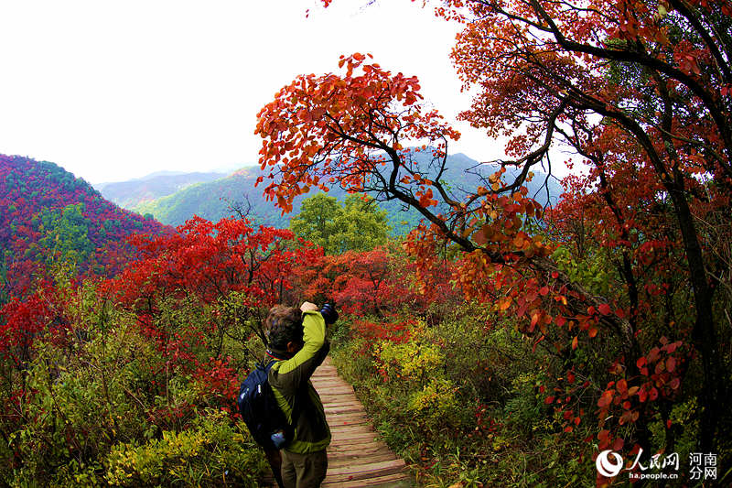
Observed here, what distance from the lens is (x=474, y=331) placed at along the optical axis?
5.33 meters

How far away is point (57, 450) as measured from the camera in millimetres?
3291

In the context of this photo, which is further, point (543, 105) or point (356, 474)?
point (543, 105)

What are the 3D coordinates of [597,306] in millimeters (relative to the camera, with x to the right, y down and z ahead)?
(1275, 342, 2031)

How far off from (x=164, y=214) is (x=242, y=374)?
66.1m

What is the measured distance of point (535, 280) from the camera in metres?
1.91

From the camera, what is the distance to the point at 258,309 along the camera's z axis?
6.24 metres

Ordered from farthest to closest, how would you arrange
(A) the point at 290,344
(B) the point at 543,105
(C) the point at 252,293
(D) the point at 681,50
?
(C) the point at 252,293 > (B) the point at 543,105 > (D) the point at 681,50 > (A) the point at 290,344

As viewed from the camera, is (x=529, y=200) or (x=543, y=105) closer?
(x=529, y=200)

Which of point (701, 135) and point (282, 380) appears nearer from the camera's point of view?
point (282, 380)

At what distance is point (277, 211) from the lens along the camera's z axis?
39.3 m

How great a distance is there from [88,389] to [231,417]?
4.43 feet

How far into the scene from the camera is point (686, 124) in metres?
3.78

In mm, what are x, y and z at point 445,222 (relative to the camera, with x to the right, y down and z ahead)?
(516, -143, 2410)

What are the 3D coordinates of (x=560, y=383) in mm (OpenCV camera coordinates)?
(2042, 1460, 3879)

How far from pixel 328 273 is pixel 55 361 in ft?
30.9

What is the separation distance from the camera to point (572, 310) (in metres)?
2.29

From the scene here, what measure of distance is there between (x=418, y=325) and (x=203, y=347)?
3.23 meters

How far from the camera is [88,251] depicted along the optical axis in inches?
868

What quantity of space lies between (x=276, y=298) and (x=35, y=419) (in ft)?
12.4

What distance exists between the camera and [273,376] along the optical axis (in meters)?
2.15

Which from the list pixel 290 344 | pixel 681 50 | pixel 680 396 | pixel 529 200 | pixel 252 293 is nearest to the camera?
pixel 529 200

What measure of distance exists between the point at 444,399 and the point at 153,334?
13.0 feet
